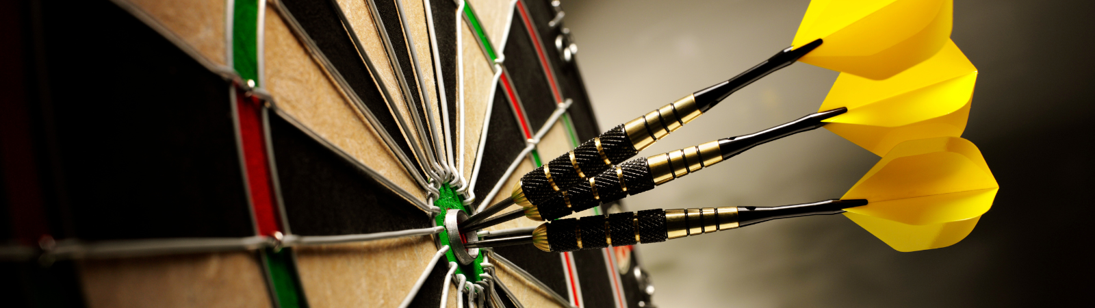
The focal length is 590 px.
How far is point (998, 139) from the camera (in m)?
0.278
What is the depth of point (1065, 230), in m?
0.257
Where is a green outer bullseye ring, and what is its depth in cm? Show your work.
Position in the image: (443, 237)
Endpoints: (441, 185), (472, 282)
Apparent size = sqrt((472 - 441)**2 + (282 - 185)**2) = 102 px
True size ~ 3.4 cm
Depth = focal length * true size / apparent size = 590 * 3.4 / 102 = 19.7 cm
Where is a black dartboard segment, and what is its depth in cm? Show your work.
Position in the image: (333, 189)
Endpoints: (271, 144), (427, 227)
Apparent size = sqrt((427 - 271)**2 + (227 - 144)**2) = 177 px
True size ~ 4.3 cm
Depth = focal length * true size / apparent size = 590 * 4.3 / 177 = 14.3 cm
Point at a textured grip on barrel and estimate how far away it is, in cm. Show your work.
Position in the image: (580, 161)
Endpoints: (525, 193), (629, 139)
Apparent size = sqrt((629 - 525)**2 + (193 - 139)**2) = 117 px
True size ~ 3.4 cm
Depth = focal length * true size / apparent size = 590 * 3.4 / 117 = 17.1 cm
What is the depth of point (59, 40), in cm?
10.1
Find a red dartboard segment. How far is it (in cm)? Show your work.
Position in the image: (256, 163)
Endpoints: (244, 93), (268, 235)
Apparent size = sqrt((268 - 244)**2 + (235 - 93)**2) = 144 px
True size ~ 3.1 cm
Depth = focal length * true size / apparent size = 590 * 3.1 / 144 = 12.7 cm
